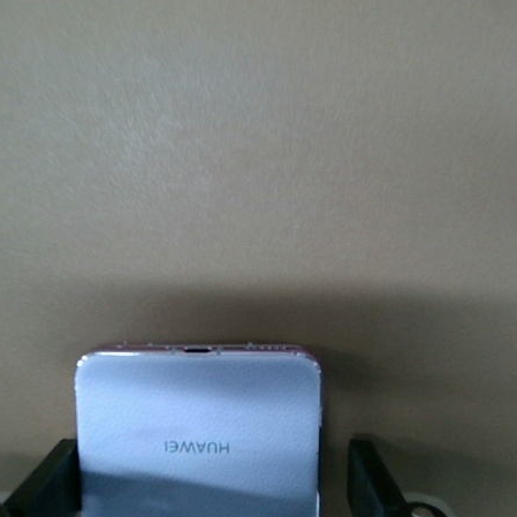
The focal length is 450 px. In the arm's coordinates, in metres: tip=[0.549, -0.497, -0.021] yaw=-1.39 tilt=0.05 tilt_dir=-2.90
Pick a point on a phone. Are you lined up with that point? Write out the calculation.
Phone: pixel (197, 449)
Spot straight below the gripper: (217, 450)
Gap right in the image ≈ -0.004 m
Gap up in the image ≈ 0.016 m
Image right, in the arm's axes = (cos(yaw), sin(yaw)) = (cos(-1.39), sin(-1.39)) = (0.180, -0.984)
Image up, in the arm's axes = (-sin(yaw), cos(yaw)) = (0.984, 0.180)
Move = gap right × image right + gap up × image up = -0.004 × (0.180, -0.984) + 0.016 × (0.984, 0.180) = (0.015, 0.007) m
Target = tip + move = (0.549, -0.497) + (0.015, 0.007) = (0.564, -0.490) m
Distance to move = √(0.015² + 0.007²) = 0.017 m
Lined up (within 0.02 m)? 0.017 < 0.02, so yes
